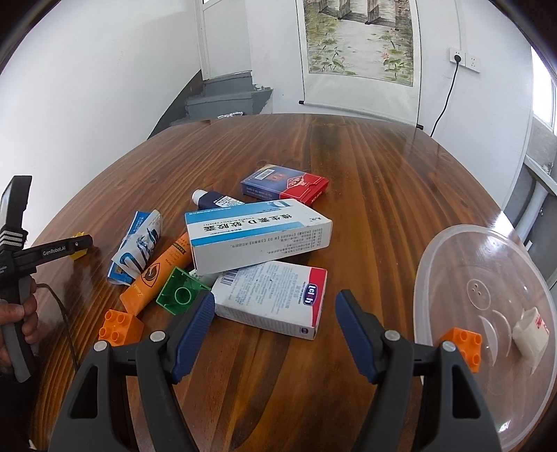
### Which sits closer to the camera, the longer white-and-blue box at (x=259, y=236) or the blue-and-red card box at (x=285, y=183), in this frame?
The longer white-and-blue box.

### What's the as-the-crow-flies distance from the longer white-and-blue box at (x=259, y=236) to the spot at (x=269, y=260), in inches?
Approx. 0.8 inches.

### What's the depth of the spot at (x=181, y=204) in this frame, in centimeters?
Approx. 26.9 centimeters.

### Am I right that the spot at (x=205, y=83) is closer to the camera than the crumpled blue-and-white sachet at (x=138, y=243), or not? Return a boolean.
False

